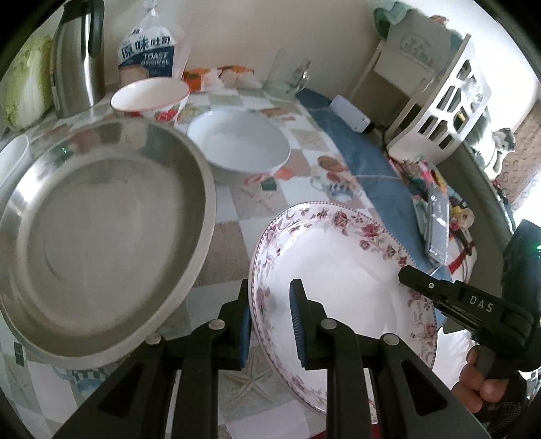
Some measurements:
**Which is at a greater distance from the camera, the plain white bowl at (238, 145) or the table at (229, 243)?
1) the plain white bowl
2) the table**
1

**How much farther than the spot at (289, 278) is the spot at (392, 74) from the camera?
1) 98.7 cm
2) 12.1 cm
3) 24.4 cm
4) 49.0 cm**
3

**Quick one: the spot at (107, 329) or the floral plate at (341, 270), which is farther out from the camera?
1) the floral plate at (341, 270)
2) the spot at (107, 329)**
1

